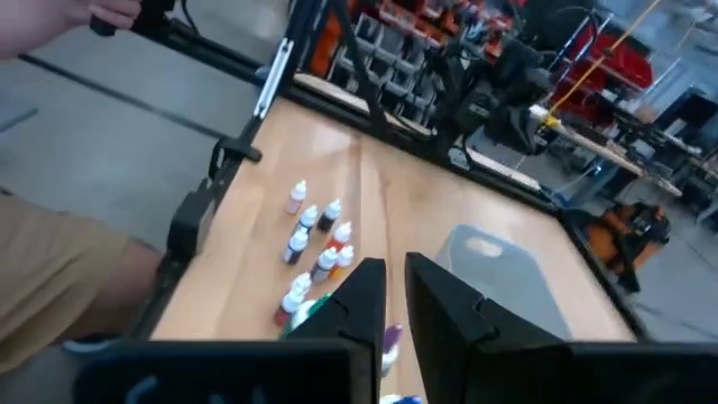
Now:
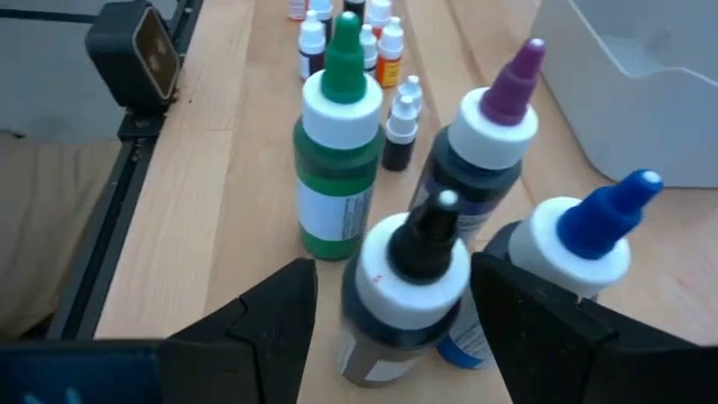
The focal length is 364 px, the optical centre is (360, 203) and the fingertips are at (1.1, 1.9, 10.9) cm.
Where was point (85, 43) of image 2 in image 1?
[172, 218]
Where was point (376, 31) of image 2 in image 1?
[337, 246]
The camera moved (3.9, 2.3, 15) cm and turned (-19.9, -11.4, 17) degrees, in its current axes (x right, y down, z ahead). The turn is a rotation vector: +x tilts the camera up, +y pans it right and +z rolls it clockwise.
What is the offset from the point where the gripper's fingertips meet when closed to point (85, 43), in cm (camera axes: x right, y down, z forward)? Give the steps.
Same point in image 1: (172, 218)
Lens distortion: small
Corrected for the turn = (172, 218) rotated by (19.9, 11.4, -17) degrees = (246, 136)
Disparity in x = 246 - 85 = 161 px
Pixels from centre = 246 - 360 = -114 px
Depth = (focal length · move right - pixels from centre · move ahead) / disparity = (364 · 3.9 - (-114) · 15) / 161 = (1419.6 - (-1710)) / 161 = 3129.6 / 161 = 19.4 cm
Right of the camera ≈ -14.9 cm
Down from the camera ≈ -8.7 cm
From the fingertips = (right, down, depth) - fingertips = (-14.9, -8.7, 19.4) - (1.1, 1.9, 10.9) = (-16.0, -10.6, 8.5) cm
If I closed now, would that point be between the fingertips? no
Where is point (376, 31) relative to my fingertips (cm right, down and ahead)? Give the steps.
Same point in image 1: (337, 246)
Lens distortion: small
Corrected for the turn = (337, 246) rotated by (19.9, 11.4, -17) degrees = (404, 113)
Disparity in y = 113 - 31 = 82 px
Pixels from centre = 113 - 203 = -90 px
Depth = (focal length · move down - pixels from centre · move ahead) / disparity = (364 · 2.3 - (-90) · 15) / 82 = (837.2 - (-1350)) / 82 = 2187.2 / 82 = 26.7 cm
Right of the camera = (x - centre x) · depth / focal length = (376 - 360) · 26.7 / 364 = 1.2 cm
Down from the camera = (y - centre y) · depth / focal length = (31 - 203) · 26.7 / 364 = -12.6 cm
From the fingertips = (right, down, depth) - fingertips = (1.2, -12.6, 26.7) - (1.1, 1.9, 10.9) = (0.1, -14.5, 15.8) cm
If I closed now, would that point be between the fingertips? no
